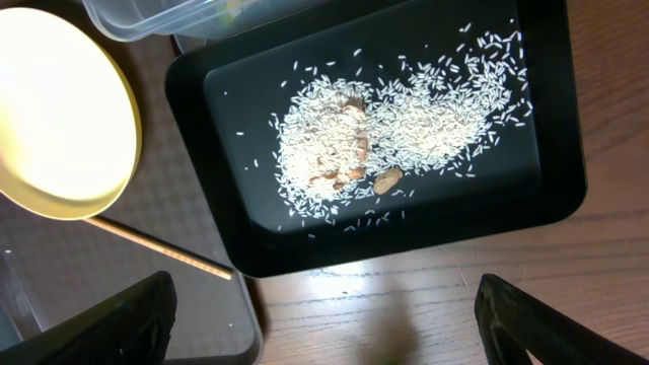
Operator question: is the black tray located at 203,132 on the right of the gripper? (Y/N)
N.

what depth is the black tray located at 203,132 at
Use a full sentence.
From the lens, the black tray located at 203,132 is about 0.276 m away.

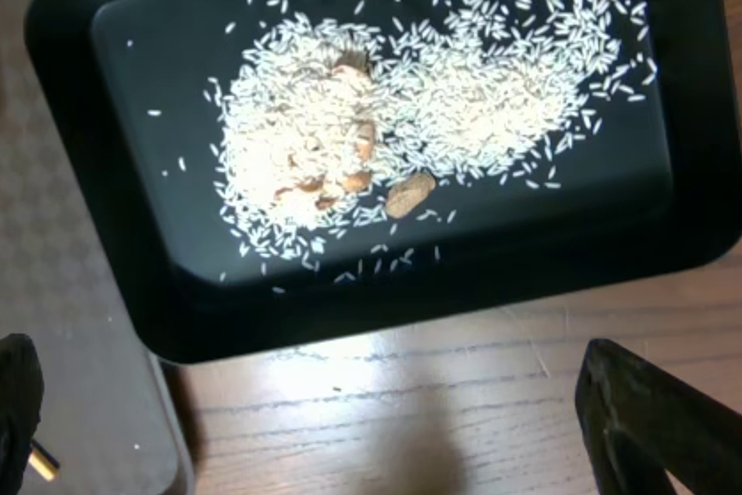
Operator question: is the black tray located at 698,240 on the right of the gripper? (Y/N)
Y.

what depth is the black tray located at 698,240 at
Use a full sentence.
From the lens, the black tray located at 698,240 is about 0.241 m away.

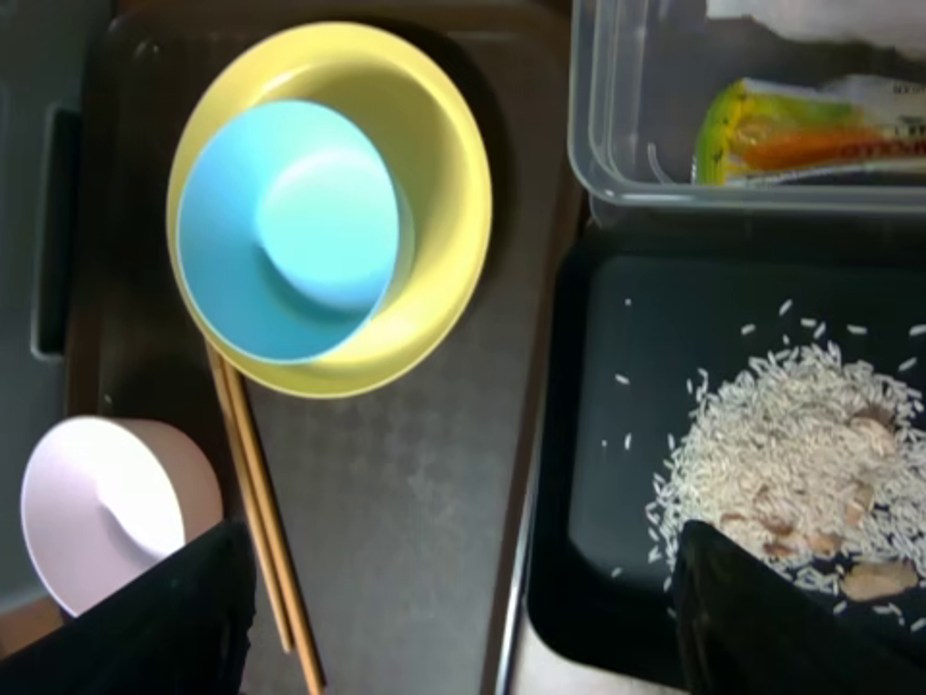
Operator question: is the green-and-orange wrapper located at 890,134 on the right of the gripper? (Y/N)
Y.

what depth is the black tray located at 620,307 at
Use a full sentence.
From the lens, the black tray located at 620,307 is about 0.288 m away.

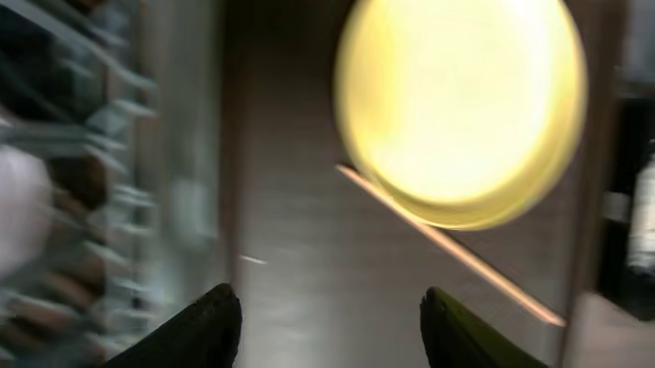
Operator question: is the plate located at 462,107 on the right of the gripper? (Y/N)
Y.

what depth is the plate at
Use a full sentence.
From the lens, the plate is about 0.240 m away.

